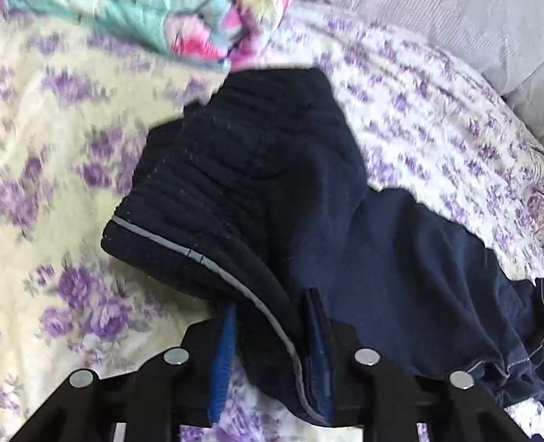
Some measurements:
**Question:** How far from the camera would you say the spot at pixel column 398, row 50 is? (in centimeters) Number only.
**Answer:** 49.0

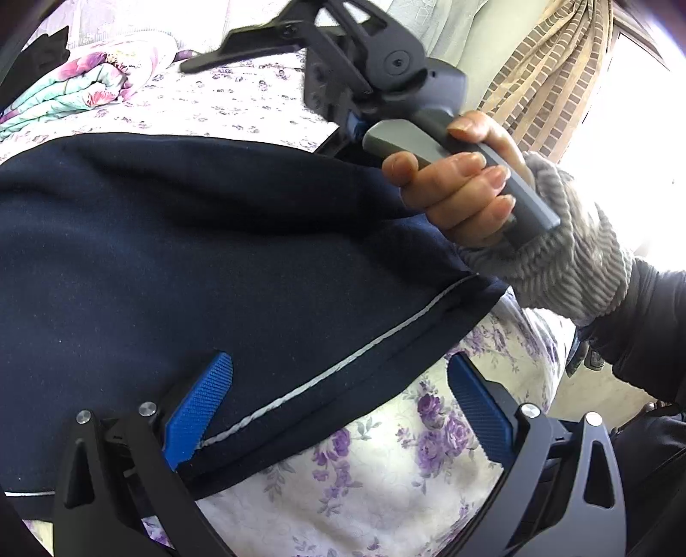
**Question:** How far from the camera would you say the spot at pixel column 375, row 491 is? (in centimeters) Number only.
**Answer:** 8.6

